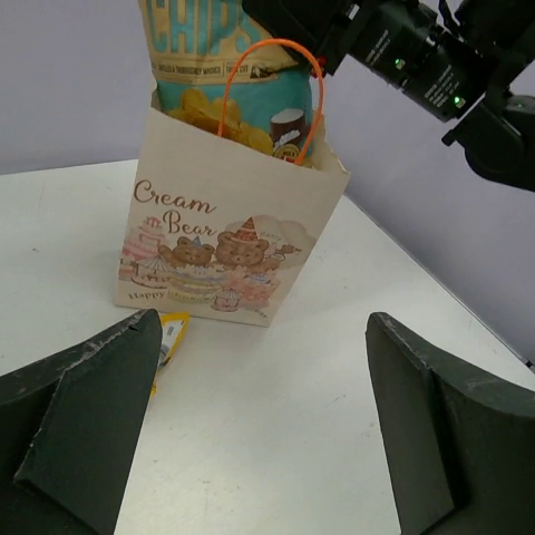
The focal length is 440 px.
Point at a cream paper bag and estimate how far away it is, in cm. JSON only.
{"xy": [226, 222], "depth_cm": 46.1}
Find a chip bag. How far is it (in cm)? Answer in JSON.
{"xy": [197, 38], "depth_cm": 36.7}
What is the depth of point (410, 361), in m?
0.098
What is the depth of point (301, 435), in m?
0.516
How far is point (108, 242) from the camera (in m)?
0.629
